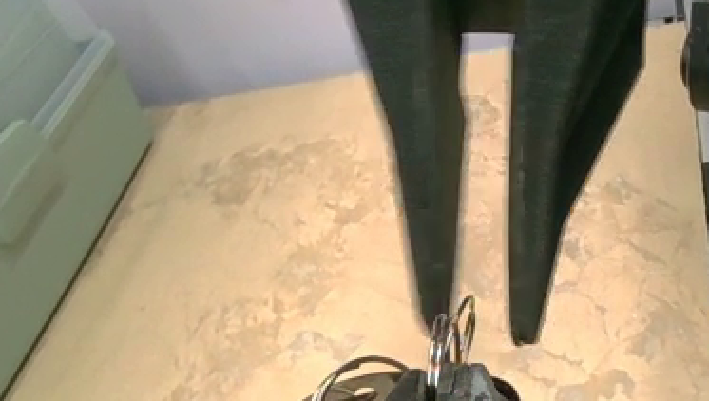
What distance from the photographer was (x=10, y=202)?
0.660 m

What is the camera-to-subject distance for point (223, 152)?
0.816 meters

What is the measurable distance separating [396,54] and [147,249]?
0.623 metres

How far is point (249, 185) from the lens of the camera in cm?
75.7

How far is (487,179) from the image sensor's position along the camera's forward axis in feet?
2.083

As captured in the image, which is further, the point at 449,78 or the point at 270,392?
the point at 270,392

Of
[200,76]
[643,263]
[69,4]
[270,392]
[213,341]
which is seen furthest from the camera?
[200,76]

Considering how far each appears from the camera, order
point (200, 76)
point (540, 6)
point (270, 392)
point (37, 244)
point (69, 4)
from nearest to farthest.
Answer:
point (540, 6), point (270, 392), point (37, 244), point (69, 4), point (200, 76)

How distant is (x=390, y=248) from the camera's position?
624mm

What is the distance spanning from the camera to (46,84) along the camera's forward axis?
2.448 ft

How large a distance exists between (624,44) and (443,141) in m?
0.047

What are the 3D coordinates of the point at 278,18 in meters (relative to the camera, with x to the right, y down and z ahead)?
(-0.074, -0.188, 0.882)

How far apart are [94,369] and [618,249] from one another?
398 millimetres

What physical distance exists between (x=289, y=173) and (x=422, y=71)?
23.91 inches

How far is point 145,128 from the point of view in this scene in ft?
2.831

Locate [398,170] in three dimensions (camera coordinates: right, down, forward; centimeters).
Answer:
(0.9, -0.6, 15.3)

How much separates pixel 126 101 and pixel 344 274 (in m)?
0.329

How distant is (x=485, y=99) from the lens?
2.359 ft

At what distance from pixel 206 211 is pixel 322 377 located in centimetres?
24.8

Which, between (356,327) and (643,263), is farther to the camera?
(356,327)

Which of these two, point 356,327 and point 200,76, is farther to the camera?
point 200,76

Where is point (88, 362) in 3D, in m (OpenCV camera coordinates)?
(-0.198, 0.124, 0.654)

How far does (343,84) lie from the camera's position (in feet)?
2.741
